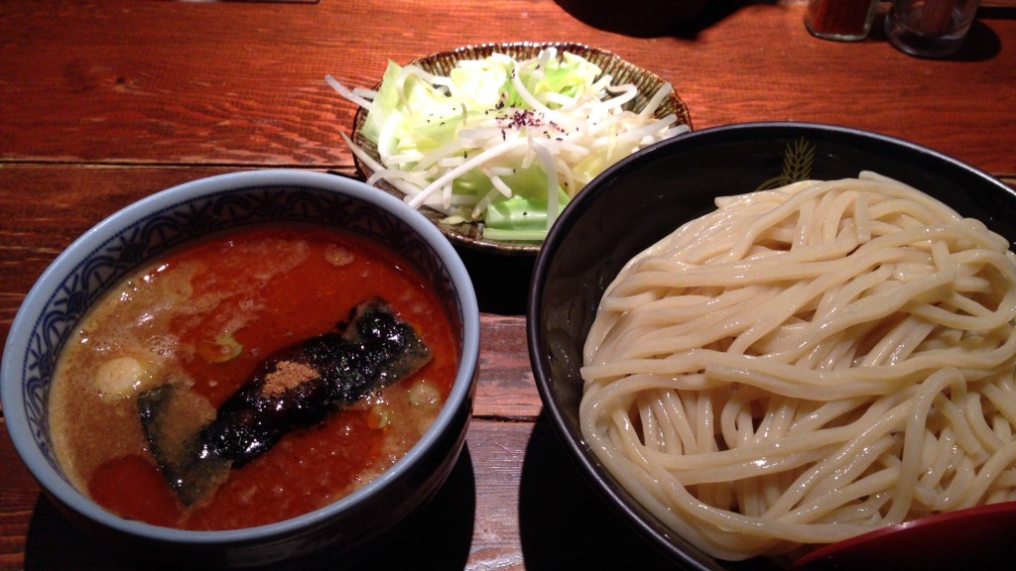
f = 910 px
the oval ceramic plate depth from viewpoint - 41 cm
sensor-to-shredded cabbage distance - 37 cm
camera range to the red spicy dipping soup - 24 cm
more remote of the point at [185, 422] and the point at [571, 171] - the point at [571, 171]
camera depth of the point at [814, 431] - 24 cm
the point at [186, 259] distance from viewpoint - 26 cm
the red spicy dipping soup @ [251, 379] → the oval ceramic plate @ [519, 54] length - 23 cm
